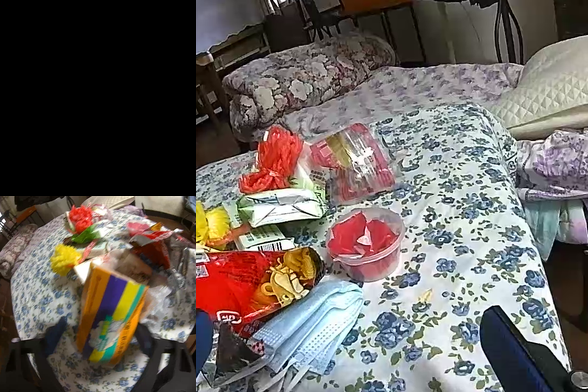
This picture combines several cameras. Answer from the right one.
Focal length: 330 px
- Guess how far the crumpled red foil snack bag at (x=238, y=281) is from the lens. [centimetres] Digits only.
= 17.2
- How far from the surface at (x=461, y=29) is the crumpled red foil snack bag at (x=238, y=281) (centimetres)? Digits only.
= 164.4
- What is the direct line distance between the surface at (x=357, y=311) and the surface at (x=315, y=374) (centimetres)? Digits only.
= 4.9
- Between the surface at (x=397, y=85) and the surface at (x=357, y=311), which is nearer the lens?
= surface at (x=357, y=311)
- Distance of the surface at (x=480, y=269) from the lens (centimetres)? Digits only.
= 21.8
